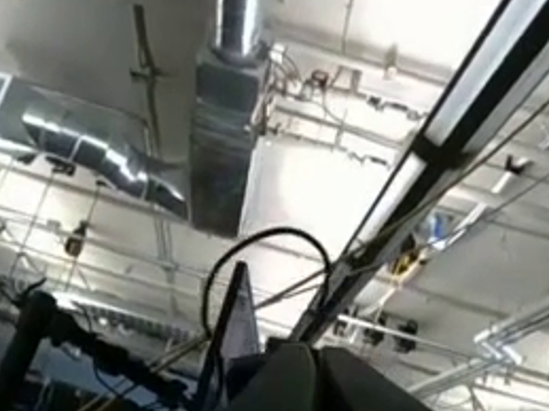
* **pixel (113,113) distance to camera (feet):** 11.9
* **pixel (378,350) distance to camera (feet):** 15.7
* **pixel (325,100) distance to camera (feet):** 9.9
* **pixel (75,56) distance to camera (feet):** 10.8
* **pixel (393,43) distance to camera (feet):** 8.6
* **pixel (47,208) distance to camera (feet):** 15.9
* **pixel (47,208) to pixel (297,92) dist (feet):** 8.3
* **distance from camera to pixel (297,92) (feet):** 10.0
